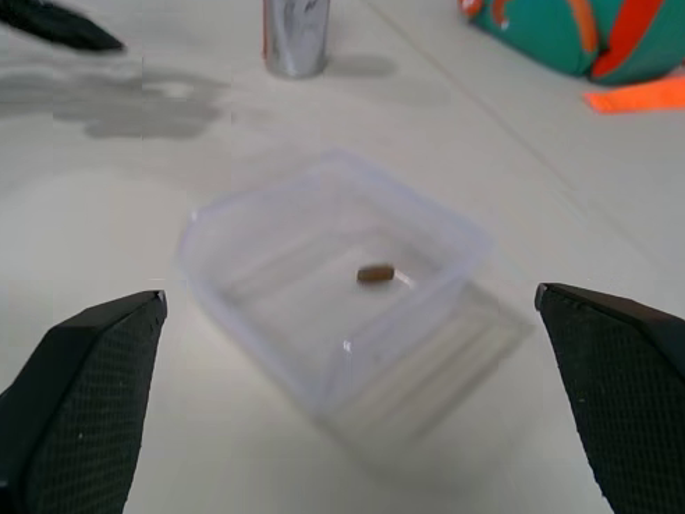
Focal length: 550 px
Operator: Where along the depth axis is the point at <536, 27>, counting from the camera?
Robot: Depth: 19.6 inches.
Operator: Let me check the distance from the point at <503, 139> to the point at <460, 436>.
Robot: Looks like 9.9 inches.
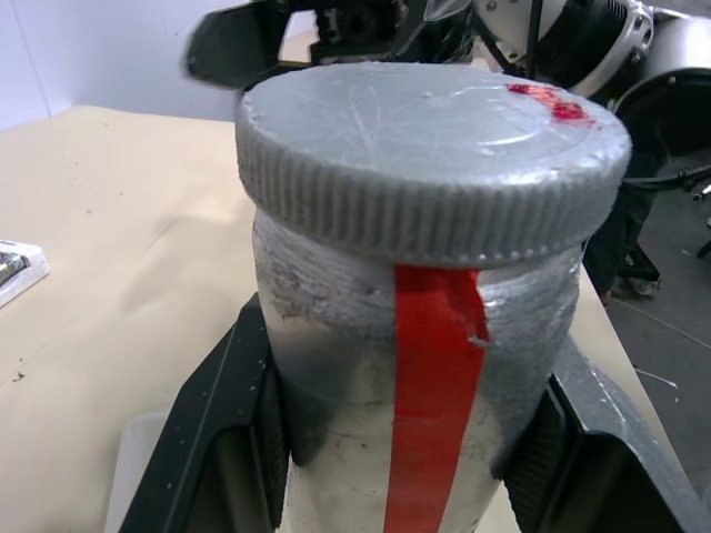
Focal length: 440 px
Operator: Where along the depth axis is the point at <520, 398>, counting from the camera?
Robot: Depth: 2.3 inches.
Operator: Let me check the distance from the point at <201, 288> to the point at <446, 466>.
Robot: Looks like 12.0 inches.
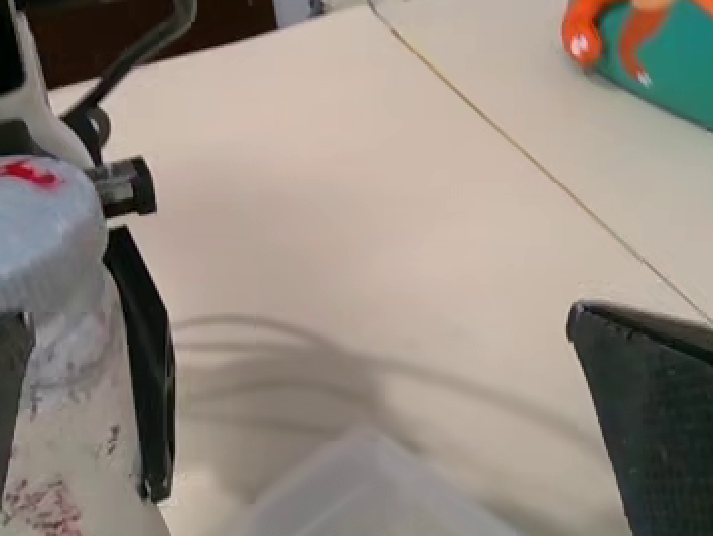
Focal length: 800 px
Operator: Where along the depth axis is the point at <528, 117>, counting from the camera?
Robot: Depth: 20.4 inches.
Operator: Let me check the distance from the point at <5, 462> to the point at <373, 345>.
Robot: Looks like 11.0 inches.
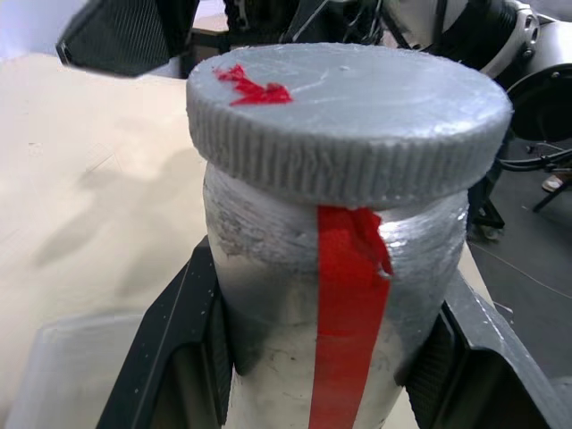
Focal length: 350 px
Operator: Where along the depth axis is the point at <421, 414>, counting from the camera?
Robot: Depth: 2.7 inches.
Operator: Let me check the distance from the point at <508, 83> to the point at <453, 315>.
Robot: Looks like 10.0 inches.
